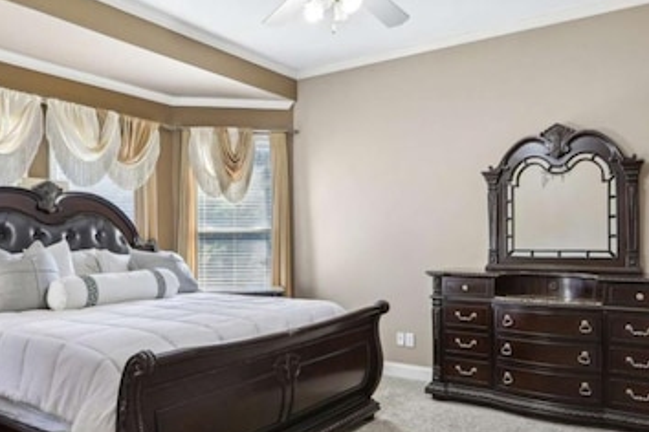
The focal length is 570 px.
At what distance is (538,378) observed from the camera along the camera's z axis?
403 cm

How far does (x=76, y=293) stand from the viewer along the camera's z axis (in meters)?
3.50

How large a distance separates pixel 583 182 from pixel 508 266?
83 cm

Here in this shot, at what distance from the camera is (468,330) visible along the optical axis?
4339mm

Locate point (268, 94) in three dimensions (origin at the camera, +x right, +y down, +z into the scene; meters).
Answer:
(-0.55, -1.17, 5.54)

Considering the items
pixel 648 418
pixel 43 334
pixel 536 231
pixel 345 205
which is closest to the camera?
pixel 43 334

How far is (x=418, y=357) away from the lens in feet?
16.6

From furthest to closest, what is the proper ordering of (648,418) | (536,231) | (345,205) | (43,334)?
(345,205) > (536,231) > (648,418) > (43,334)

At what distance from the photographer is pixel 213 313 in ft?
10.3

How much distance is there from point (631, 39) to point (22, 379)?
4.39 metres

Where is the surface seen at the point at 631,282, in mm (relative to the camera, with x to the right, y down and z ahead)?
(1978, 437, 3772)

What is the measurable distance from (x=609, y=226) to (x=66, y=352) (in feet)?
12.1

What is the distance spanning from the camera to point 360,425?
376 cm

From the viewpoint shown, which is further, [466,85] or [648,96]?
[466,85]

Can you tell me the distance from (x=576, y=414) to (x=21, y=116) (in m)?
4.53

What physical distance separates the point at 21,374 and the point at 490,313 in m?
3.12

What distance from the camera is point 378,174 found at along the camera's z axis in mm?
5318

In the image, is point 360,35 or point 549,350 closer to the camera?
point 549,350

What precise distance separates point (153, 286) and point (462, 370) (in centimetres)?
239

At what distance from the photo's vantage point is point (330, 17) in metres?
4.33

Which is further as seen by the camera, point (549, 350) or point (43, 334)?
point (549, 350)

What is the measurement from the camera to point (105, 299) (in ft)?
12.1

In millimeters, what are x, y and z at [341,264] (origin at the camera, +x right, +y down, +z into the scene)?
(162, 475, 5533)
